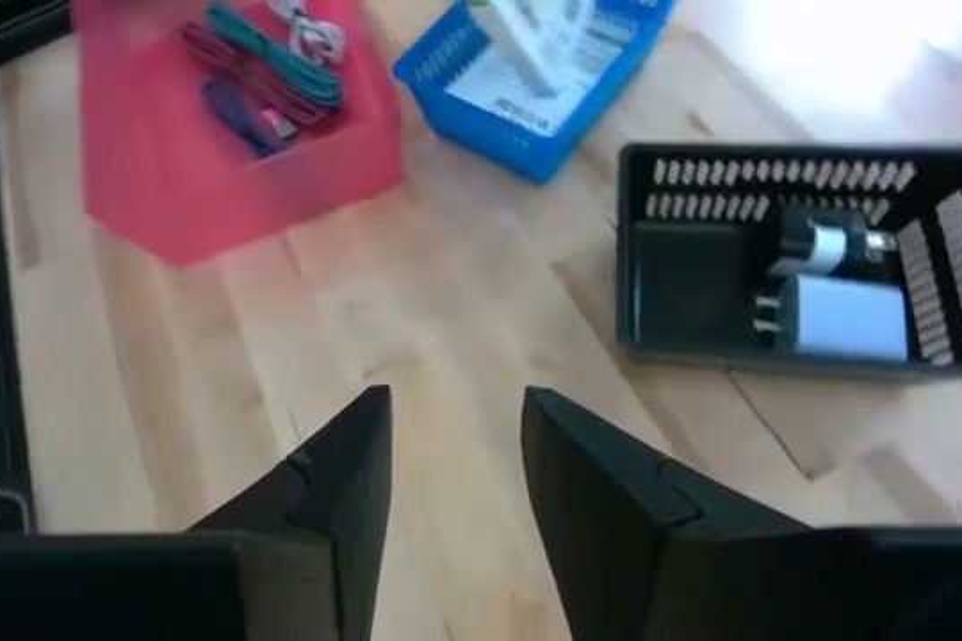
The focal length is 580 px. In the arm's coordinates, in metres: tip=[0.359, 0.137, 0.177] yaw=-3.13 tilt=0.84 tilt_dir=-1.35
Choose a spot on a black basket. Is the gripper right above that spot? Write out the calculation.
Black basket: pixel (702, 189)
Spot straight below the gripper: (527, 525)
Error right in the picture ≈ 0.105 m
Error up in the picture ≈ 0.159 m
Picture right, in the arm's axes = (cos(yaw), sin(yaw)) = (cos(-3.13), sin(-3.13)) = (-1.000, -0.012)
Picture up, in the arm's axes = (-sin(yaw), cos(yaw)) = (0.012, -1.000)
Move = error right · picture right + error up · picture up = 0.105 · (-1.000, -0.012) + 0.159 · (0.012, -1.000) = (-0.103, -0.160) m
New position = tip + move = (0.359, 0.137) + (-0.103, -0.160) = (0.256, -0.023) m
Length of the move = √((-0.103)² + (-0.160)²) = 0.190 m
Lined up (within 0.02 m)? 0.190 ≥ 0.02, so no
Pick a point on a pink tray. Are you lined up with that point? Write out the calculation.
Pink tray: pixel (187, 196)
Spot straight below the gripper: (527, 525)
Error right in the picture ≈ -0.171 m
Error up in the picture ≈ 0.173 m
Picture right, in the arm's axes = (cos(yaw), sin(yaw)) = (cos(-3.13), sin(-3.13)) = (-1.000, -0.012)
Picture up, in the arm's axes = (-sin(yaw), cos(yaw)) = (0.012, -1.000)
Move = error right · picture right + error up · picture up = -0.171 · (-1.000, -0.012) + 0.173 · (0.012, -1.000) = (0.173, -0.171) m
New position = tip + move = (0.359, 0.137) + (0.173, -0.171) = (0.532, -0.034) m
Length of the move = √(0.173² + (-0.171)²) = 0.243 m
Lined up (within 0.02 m)? 0.243 ≥ 0.02, so no
